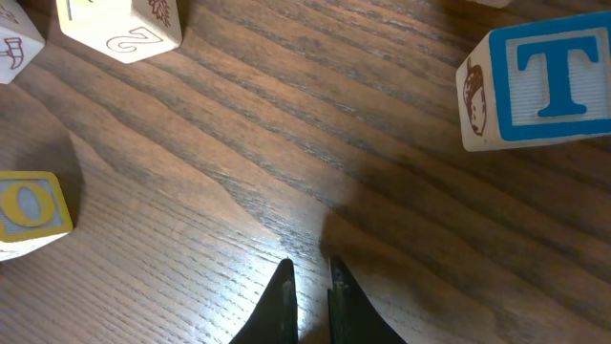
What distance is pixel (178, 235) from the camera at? 12.9 centimeters
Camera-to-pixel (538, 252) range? 10.3 centimeters
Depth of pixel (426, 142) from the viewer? 11.1 centimeters
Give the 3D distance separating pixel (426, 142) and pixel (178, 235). 10.5 centimeters
